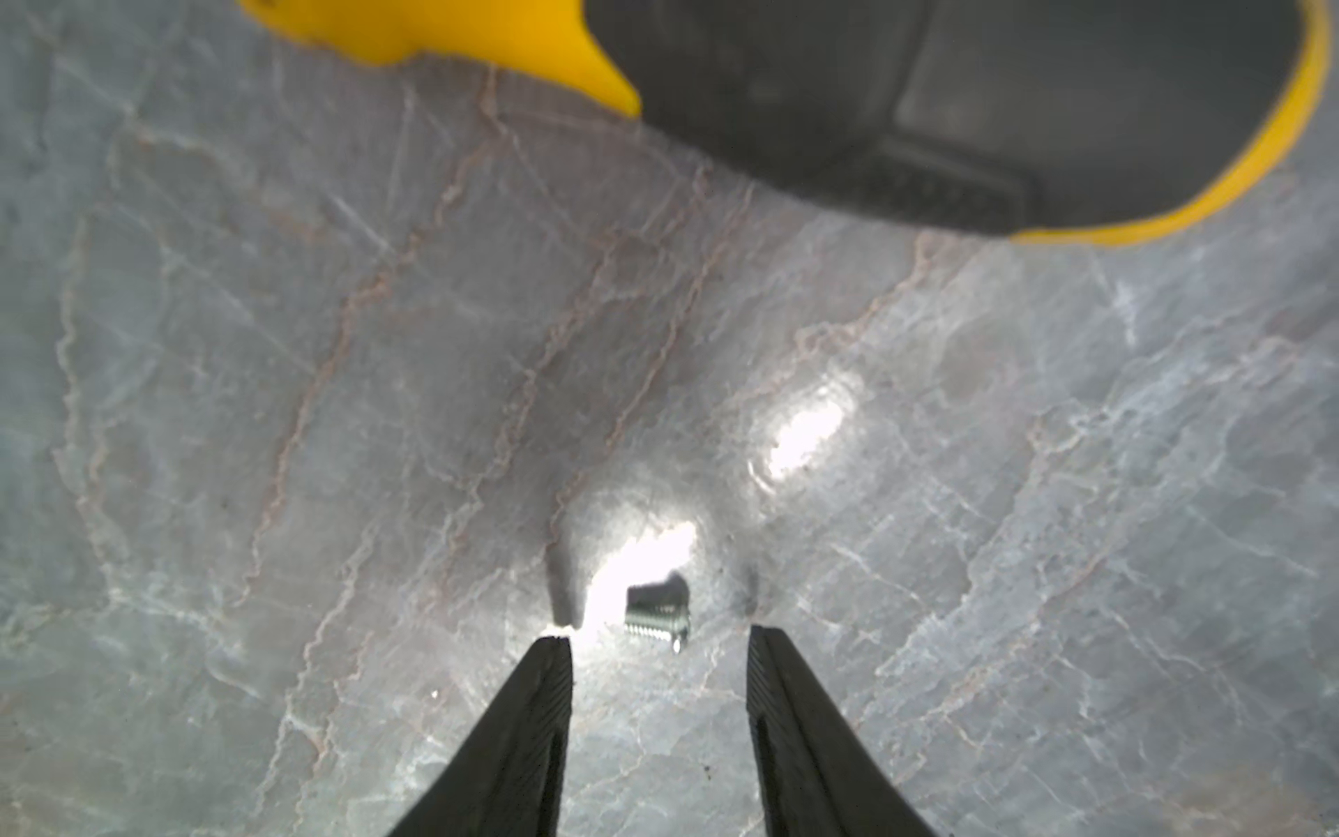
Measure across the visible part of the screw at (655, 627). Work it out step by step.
Actual span ~ 1.4 cm
Opposite edges: (625, 627), (689, 628)
Span in pixels = sqrt((689 - 625)**2 + (628 - 627)**2) = 64 px
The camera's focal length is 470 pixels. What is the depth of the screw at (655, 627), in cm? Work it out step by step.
Depth = focal length * actual span / span in pixels = 470 * 1.4 / 64 = 10.3 cm
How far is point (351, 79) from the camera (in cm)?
6.5
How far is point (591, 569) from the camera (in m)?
0.098
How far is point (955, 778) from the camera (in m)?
0.128
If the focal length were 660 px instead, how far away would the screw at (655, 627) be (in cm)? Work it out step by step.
Depth = focal length * actual span / span in pixels = 660 * 1.4 / 64 = 14.4 cm
